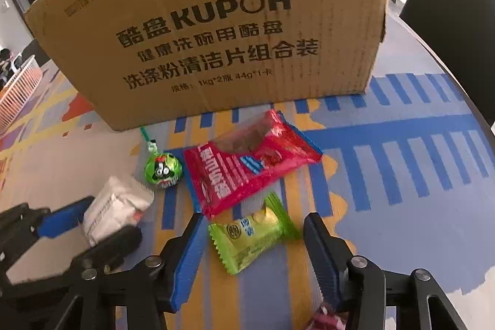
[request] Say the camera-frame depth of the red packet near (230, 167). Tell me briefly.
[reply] About 134 mm from the camera.
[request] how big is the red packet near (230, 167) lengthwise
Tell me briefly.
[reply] Maybe 76 mm.
